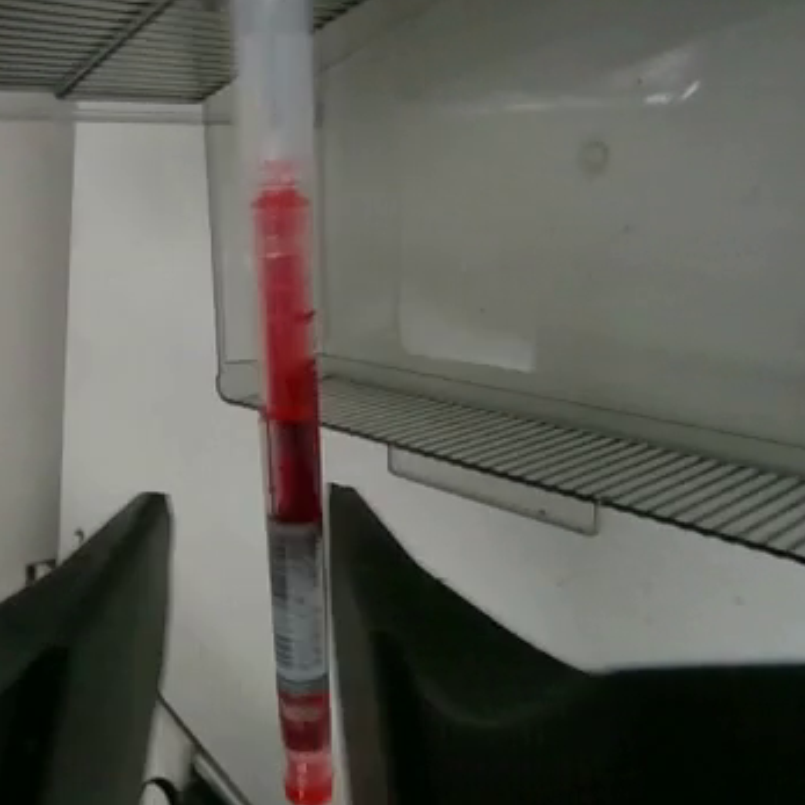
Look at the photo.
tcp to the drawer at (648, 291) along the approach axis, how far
0.094m
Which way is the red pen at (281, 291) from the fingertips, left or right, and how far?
right by 0.006m
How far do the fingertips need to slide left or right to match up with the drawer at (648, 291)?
right by 0.103m
